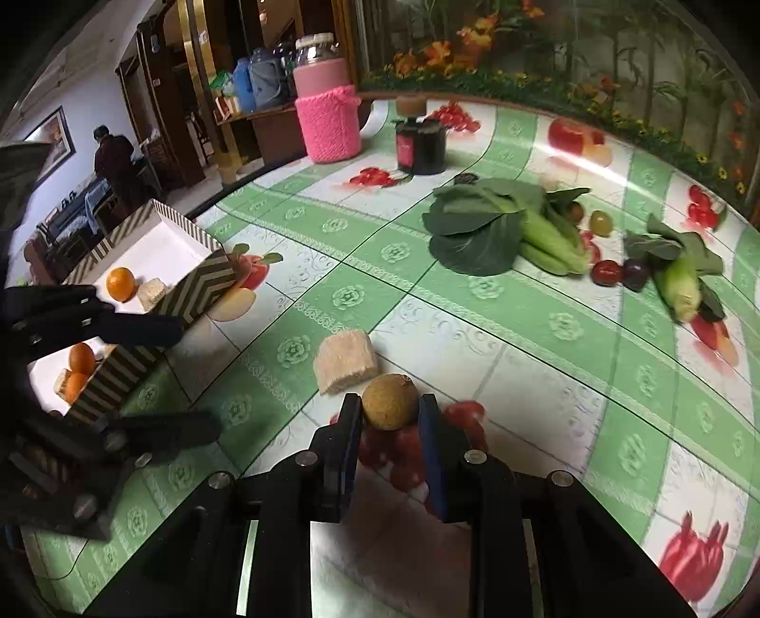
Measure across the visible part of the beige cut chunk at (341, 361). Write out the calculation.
Real size ≈ 3.0 cm
Opposite edges: (314, 373), (374, 348)
Size in pixels = √((374 - 314)² + (373 - 348)²) = 65 px
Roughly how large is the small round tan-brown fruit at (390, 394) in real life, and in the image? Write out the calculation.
Real size ≈ 2.4 cm
Opposite edges: (390, 373), (390, 431)
Size in pixels = 431 - 373 = 58 px
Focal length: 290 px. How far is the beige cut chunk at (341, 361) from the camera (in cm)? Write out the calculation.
Depth = focal length · real size / size in pixels = 290 · 3.0 / 65 = 13.4 cm
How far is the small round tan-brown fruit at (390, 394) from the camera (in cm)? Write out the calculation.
Depth = focal length · real size / size in pixels = 290 · 2.4 / 58 = 12.0 cm
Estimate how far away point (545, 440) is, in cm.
11.7
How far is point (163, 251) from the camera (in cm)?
24.0
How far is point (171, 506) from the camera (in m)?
0.103
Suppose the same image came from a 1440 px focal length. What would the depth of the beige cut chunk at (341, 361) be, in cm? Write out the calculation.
Depth = focal length · real size / size in pixels = 1440 · 3.0 / 65 = 66.5 cm
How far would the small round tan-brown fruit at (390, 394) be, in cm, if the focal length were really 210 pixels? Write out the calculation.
Depth = focal length · real size / size in pixels = 210 · 2.4 / 58 = 8.7 cm
